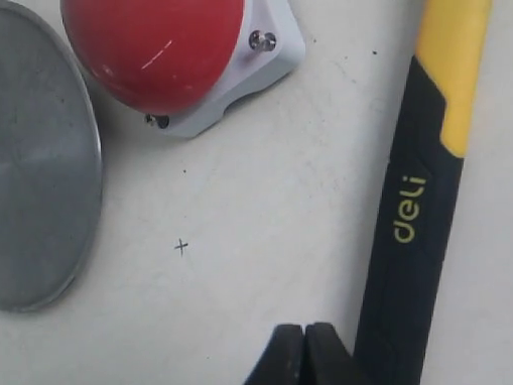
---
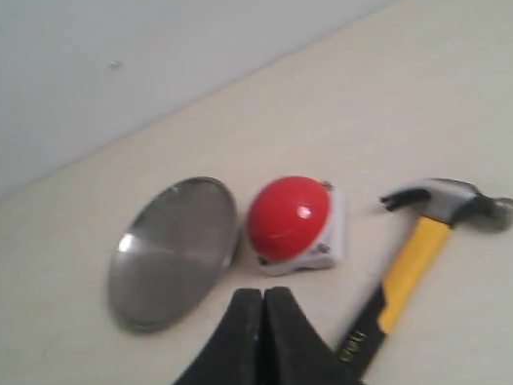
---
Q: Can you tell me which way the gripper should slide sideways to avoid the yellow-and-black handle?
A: Left.
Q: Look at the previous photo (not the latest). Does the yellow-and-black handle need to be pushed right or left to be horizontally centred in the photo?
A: Left.
